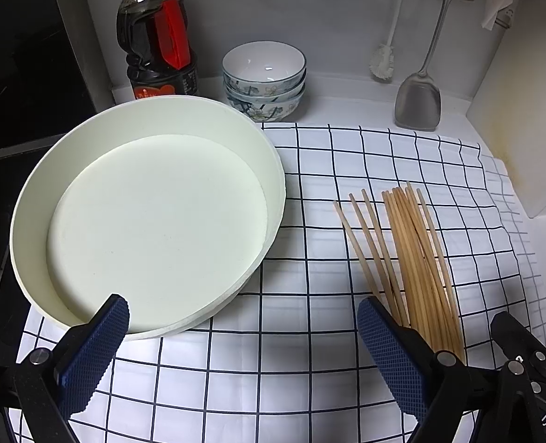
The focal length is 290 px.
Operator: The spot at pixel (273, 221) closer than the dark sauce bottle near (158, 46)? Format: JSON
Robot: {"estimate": true}
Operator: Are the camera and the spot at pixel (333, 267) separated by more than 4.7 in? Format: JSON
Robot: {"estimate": true}
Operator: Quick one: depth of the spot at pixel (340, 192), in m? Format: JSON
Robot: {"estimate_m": 0.353}
